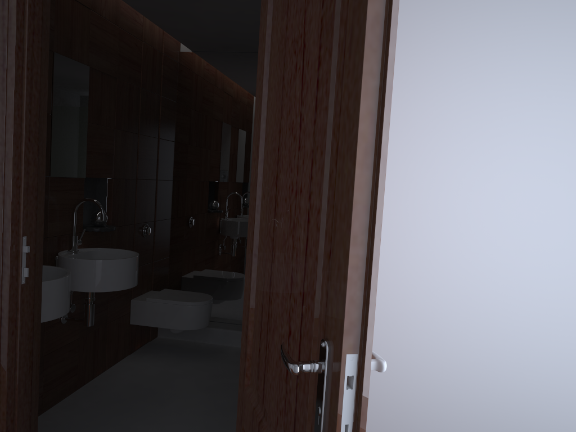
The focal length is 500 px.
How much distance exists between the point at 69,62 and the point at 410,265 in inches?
88.8

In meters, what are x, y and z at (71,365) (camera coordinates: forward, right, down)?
(2.90, -1.26, 0.87)

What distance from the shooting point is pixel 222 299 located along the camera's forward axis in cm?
410

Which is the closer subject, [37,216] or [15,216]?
[15,216]

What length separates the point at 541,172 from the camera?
118 centimetres

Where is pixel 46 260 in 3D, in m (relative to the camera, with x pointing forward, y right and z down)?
(2.61, -1.26, 0.23)

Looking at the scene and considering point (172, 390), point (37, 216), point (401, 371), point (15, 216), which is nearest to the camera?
point (401, 371)

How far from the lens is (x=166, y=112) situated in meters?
3.90

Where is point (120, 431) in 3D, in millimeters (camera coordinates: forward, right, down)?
(2547, -857, 1101)

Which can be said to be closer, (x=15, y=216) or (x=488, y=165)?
(x=488, y=165)

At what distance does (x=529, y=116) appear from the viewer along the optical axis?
1173 millimetres

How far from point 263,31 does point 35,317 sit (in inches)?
43.4

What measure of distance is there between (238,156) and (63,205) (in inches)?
62.5

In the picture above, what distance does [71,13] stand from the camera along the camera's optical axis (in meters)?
2.66

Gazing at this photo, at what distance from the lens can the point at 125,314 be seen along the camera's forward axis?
3500mm

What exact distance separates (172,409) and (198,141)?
210 centimetres

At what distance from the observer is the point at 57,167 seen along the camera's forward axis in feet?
8.63

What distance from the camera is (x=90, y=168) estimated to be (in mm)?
2951

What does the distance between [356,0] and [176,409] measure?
270 cm

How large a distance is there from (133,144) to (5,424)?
2302 millimetres

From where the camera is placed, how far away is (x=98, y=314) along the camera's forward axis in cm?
316

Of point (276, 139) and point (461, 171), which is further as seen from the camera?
point (461, 171)

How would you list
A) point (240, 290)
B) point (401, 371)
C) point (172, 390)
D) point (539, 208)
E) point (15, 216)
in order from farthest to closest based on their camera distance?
1. point (240, 290)
2. point (172, 390)
3. point (15, 216)
4. point (401, 371)
5. point (539, 208)
